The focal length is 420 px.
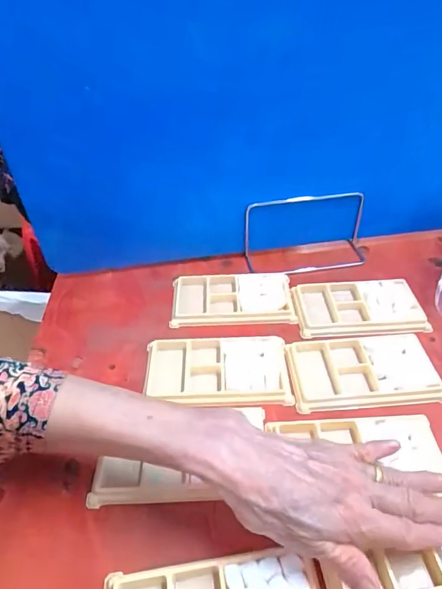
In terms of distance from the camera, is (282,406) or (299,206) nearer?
(282,406)

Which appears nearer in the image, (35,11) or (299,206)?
(35,11)

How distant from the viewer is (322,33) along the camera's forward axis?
28.2 centimetres

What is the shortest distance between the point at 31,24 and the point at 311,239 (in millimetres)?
383

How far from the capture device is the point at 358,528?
0.245 metres

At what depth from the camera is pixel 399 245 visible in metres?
0.576

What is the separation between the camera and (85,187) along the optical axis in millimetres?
458

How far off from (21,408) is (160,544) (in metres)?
0.134

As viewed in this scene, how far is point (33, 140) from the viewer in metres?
0.415

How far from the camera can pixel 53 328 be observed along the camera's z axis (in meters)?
0.469

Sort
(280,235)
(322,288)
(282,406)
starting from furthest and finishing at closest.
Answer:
(280,235), (322,288), (282,406)

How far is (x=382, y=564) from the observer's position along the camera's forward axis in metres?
0.268

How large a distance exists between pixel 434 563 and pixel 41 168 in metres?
0.476

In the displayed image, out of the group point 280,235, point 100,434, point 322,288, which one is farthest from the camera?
point 280,235

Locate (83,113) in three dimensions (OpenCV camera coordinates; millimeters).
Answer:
(-119, -157, 371)

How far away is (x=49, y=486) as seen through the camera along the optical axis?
33.2 cm

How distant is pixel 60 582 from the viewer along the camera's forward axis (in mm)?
280

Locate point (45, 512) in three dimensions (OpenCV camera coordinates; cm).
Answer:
(-13.1, 16.3, 31.7)

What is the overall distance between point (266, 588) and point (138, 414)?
0.446 feet

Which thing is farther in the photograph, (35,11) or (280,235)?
(280,235)

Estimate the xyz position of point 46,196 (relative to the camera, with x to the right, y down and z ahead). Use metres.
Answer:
(-0.191, -0.108, 0.469)

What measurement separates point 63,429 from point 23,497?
101 millimetres

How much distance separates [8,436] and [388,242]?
1.660 feet
